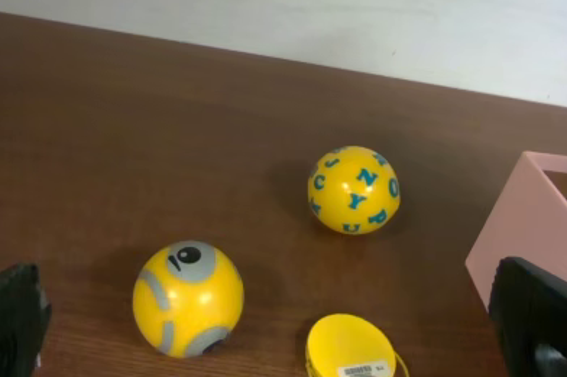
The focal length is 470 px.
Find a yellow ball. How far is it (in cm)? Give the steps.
Position in the image: (353, 188)
Edges: (308, 196), (398, 184)
Span in pixels = sqrt((398 - 308)^2 + (196 - 184)^2) = 91 px
Real span: about 6.4 cm
Depth = focal length * real span / span in pixels = 470 * 6.4 / 91 = 33.1 cm
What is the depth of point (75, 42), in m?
0.572
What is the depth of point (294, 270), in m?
0.317
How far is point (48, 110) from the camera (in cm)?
43.6
